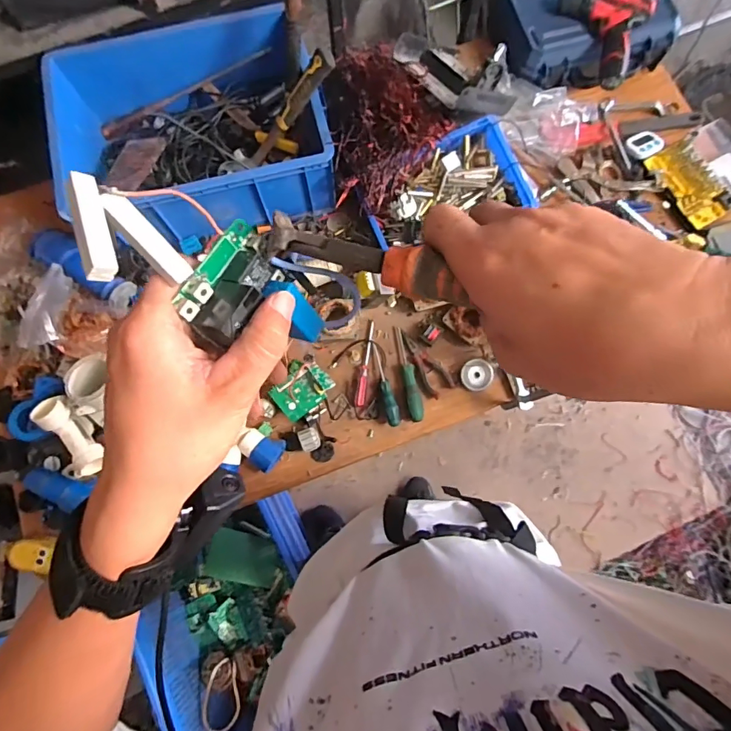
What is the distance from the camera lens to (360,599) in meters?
0.446

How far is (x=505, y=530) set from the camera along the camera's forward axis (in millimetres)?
555

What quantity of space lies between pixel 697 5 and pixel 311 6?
1.615 metres

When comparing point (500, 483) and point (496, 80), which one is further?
point (500, 483)

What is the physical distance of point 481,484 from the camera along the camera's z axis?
148.6 centimetres

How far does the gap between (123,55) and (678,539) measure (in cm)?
212.2

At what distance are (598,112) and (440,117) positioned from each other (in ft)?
1.264

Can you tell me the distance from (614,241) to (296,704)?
37.1 cm

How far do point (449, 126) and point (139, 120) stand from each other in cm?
69.3

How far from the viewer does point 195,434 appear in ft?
0.676

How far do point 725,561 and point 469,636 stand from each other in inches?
70.04

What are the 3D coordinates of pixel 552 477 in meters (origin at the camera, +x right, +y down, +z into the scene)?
(0.650, 0.389, 1.574)

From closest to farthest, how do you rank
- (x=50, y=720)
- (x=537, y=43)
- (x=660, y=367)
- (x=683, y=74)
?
(x=660, y=367), (x=50, y=720), (x=537, y=43), (x=683, y=74)

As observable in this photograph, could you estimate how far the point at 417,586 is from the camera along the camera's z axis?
16.70 inches

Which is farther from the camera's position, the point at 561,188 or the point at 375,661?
the point at 561,188

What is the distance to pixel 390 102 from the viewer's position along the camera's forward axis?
2.641ft

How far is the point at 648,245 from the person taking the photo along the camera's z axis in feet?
0.539

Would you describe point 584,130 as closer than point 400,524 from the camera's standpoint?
No

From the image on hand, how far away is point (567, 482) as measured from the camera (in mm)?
1566

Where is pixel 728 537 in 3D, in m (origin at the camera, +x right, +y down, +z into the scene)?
(1.278, 0.607, 1.593)

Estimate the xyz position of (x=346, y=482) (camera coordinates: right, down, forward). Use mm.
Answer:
(-66, 398, 1543)

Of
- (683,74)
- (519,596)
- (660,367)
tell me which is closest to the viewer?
(660,367)

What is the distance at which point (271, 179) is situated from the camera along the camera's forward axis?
0.816 m
